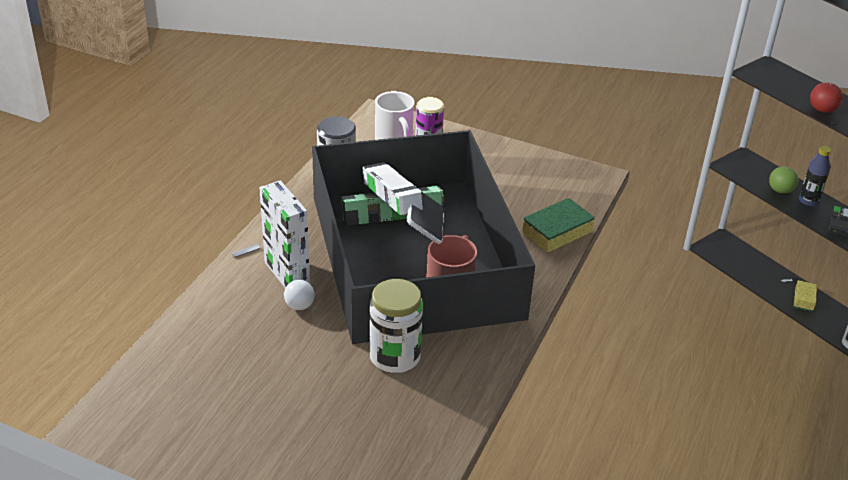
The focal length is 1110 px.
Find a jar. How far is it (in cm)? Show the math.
Location: (395, 325)
Opposite edges: (396, 279), (396, 372)
Apparent span = 372 − 279 = 93 px
True span ≈ 14.9 cm
Depth = focal length × true span / apparent span = 1110 × 14.9 / 93 = 177.8 cm
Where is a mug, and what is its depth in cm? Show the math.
Location: (393, 115)
Opposite edges: (375, 116), (412, 116)
Apparent span = 412 − 375 = 37 px
True span ≈ 7.3 cm
Depth = focal length × true span / apparent span = 1110 × 7.3 / 37 = 219.0 cm
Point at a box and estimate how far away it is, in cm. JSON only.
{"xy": [392, 187], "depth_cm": 191.4}
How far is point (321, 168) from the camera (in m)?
2.06
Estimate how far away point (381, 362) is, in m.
1.74
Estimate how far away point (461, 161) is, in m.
2.12
